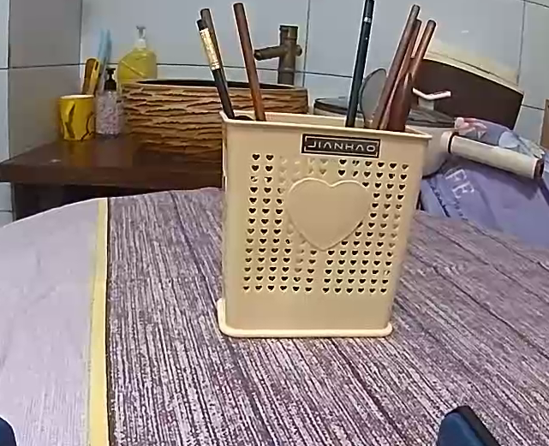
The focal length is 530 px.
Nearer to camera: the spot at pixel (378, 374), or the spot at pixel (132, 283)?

the spot at pixel (378, 374)

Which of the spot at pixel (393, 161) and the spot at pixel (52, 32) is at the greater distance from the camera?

the spot at pixel (52, 32)

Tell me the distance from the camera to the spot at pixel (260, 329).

376mm

